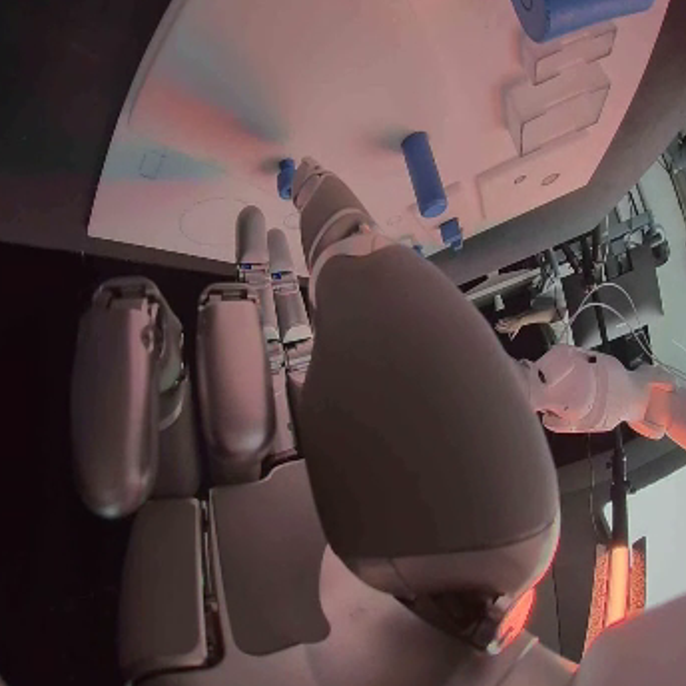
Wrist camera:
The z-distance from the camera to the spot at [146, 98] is 73 millimetres.
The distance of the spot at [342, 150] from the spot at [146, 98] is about 107 millimetres.
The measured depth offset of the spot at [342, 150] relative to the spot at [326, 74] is 48 millimetres.
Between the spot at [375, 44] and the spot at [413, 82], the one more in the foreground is the spot at [375, 44].
